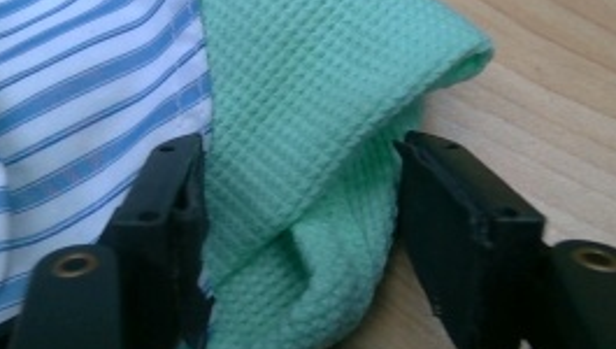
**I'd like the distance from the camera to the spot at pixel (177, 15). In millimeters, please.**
104 millimeters

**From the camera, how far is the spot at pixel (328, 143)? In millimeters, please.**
88 millimeters

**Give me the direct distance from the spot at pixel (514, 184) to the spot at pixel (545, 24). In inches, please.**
1.8 inches

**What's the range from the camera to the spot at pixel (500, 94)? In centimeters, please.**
12.6 centimeters

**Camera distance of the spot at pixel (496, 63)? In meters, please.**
0.129 meters

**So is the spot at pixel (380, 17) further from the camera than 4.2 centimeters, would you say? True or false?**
True

